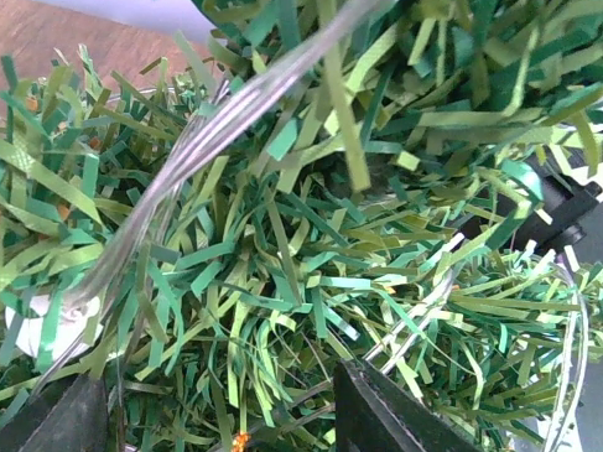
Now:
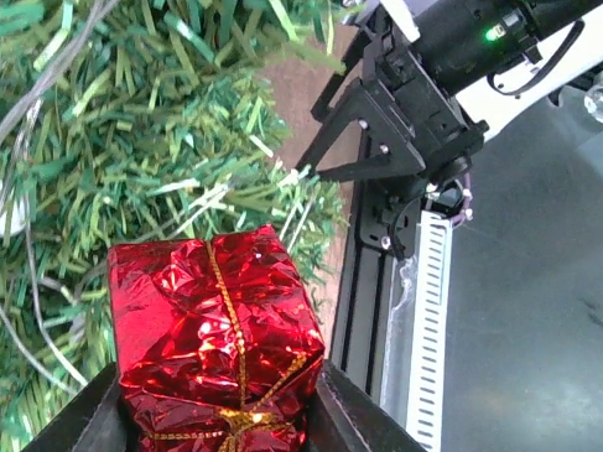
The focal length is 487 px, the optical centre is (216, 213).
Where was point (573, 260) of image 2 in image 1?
out of view
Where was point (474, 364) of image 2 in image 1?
out of view
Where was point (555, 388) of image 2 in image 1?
out of view
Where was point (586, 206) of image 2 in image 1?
out of view
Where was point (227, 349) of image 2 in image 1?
moved
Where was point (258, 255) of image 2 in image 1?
moved
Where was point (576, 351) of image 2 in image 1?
out of view
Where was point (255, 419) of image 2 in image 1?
moved
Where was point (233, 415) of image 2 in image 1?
moved
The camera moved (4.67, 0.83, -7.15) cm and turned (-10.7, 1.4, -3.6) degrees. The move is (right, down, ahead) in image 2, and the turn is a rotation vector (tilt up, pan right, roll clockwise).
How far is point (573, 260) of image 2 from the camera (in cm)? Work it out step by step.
Same point in image 1: out of view, so can't triangulate
Estimated depth ≈ 61.9 cm
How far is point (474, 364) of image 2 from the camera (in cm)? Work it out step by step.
Same point in image 1: out of view, so can't triangulate
Estimated depth ≈ 53.1 cm
